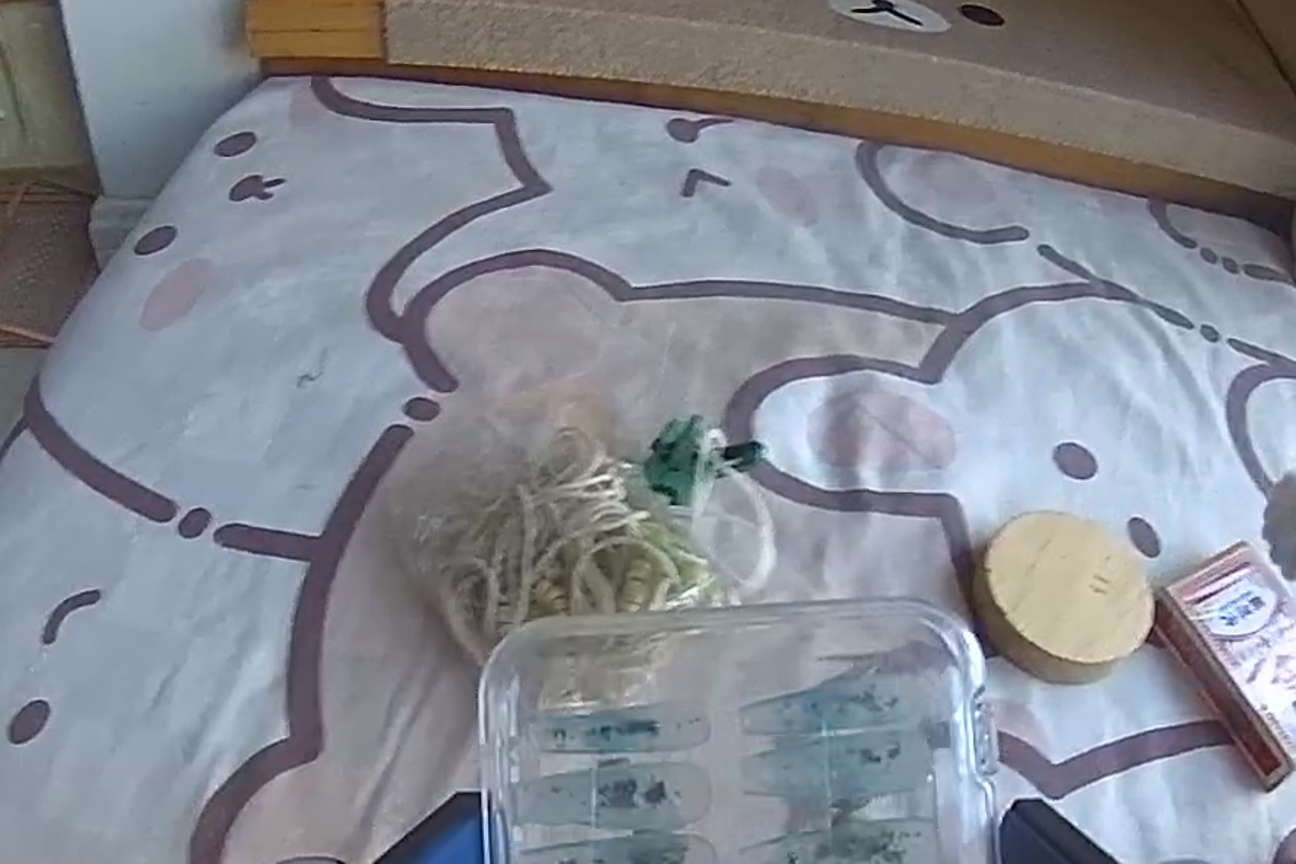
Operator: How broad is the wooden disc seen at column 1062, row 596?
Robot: roughly 6.4 centimeters
